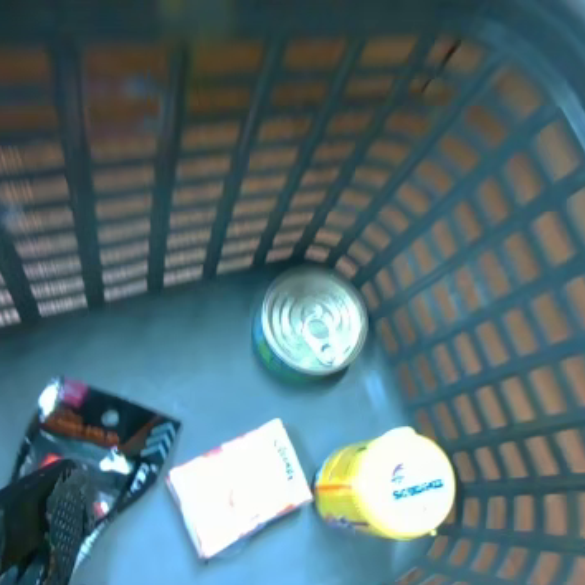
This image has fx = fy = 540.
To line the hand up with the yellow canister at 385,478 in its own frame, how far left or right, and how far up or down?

The alignment correction needed for the yellow canister at 385,478 in the end effector's frame is 1.7 centimetres to the right and 14.2 centimetres down.

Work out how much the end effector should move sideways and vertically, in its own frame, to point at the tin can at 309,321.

The in-plane displacement from the gripper axis to the tin can at 309,321 amounts to 3.2 centimetres to the left and 10.6 centimetres down.

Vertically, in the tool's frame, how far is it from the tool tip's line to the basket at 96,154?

Looks like 3.0 centimetres up.

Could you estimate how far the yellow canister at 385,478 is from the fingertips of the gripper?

About 20.5 centimetres from the yellow canister at 385,478.

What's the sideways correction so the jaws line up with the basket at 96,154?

Something like 10.3 centimetres to the left.

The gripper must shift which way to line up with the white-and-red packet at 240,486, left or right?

Left!

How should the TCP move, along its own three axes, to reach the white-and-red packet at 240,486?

Shift 6.9 centimetres to the left, 17.1 centimetres down and 16.8 centimetres forward.

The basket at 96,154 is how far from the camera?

Estimated at 21.3 centimetres.

